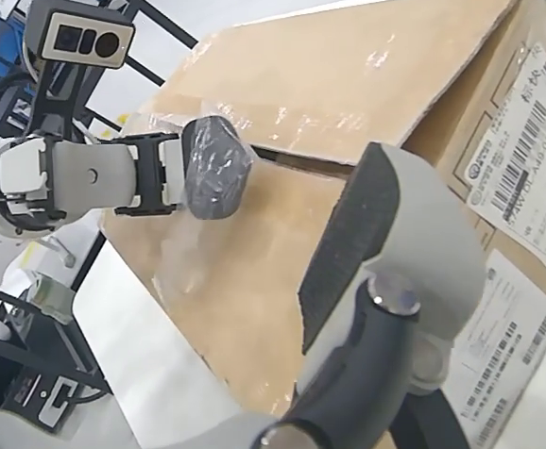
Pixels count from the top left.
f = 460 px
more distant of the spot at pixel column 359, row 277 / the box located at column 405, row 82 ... box located at column 405, row 82
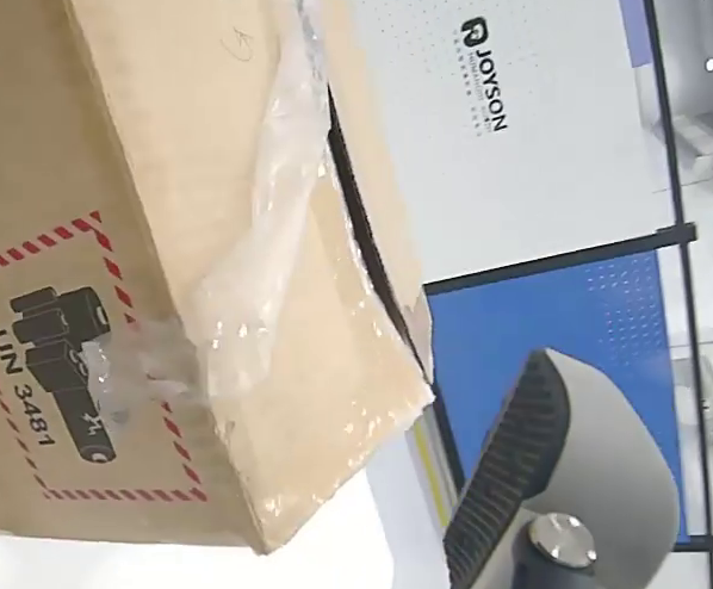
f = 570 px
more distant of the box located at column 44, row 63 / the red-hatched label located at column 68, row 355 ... red-hatched label
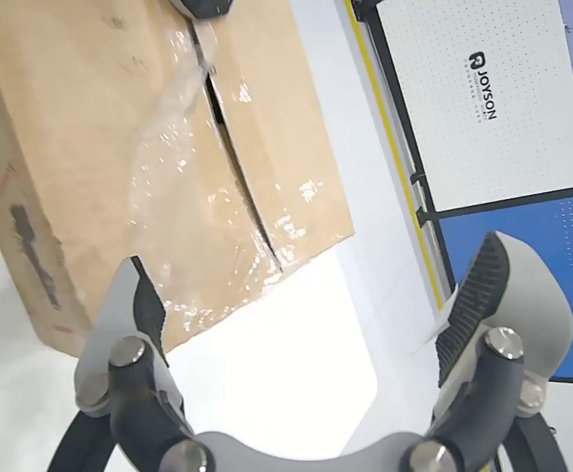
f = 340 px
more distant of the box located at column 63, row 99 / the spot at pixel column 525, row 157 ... spot at pixel column 525, row 157
